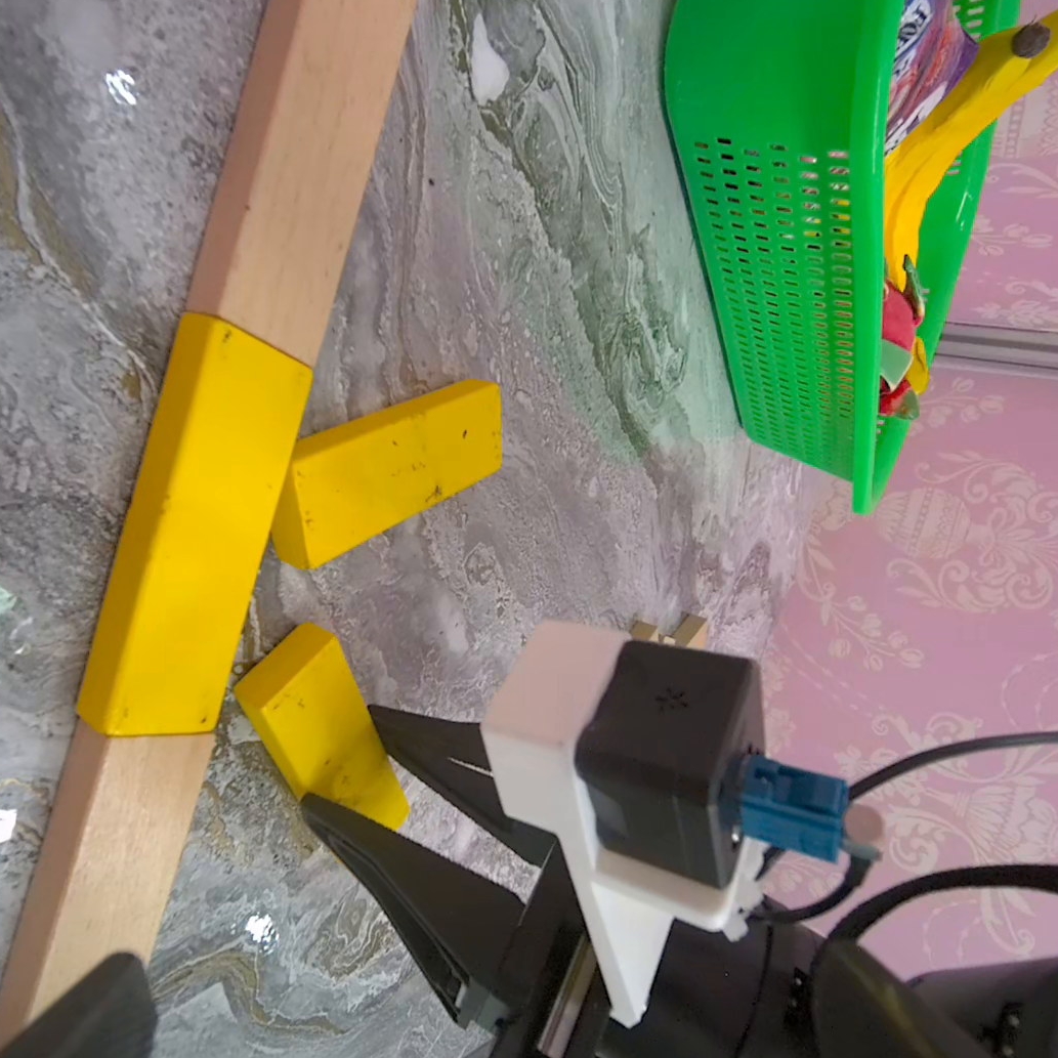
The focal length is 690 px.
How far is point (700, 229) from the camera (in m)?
0.350
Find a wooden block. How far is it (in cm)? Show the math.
Pixel: (299, 695)
Endpoints: (279, 767), (368, 715)
Size in the image = sqrt((368 - 279)**2 + (767 - 715)**2) = 103 px
Real size ~ 3.2 cm
Distance = focal length * real size / size in the image = 690 * 3.2 / 103 = 21.4 cm
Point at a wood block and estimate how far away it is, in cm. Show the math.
Pixel: (333, 30)
Endpoints: (232, 140), (367, 177)
Size in the image = sqrt((367 - 232)**2 + (177 - 140)**2) = 140 px
Real size ~ 3.2 cm
Distance = focal length * real size / size in the image = 690 * 3.2 / 140 = 15.8 cm
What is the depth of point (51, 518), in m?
0.148
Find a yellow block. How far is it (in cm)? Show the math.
Pixel: (387, 465)
Endpoints: (359, 418), (411, 516)
Size in the image = sqrt((411 - 359)**2 + (516 - 418)**2) = 111 px
Real size ~ 3.3 cm
Distance = focal length * real size / size in the image = 690 * 3.3 / 111 = 20.5 cm
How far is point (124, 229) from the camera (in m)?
0.144
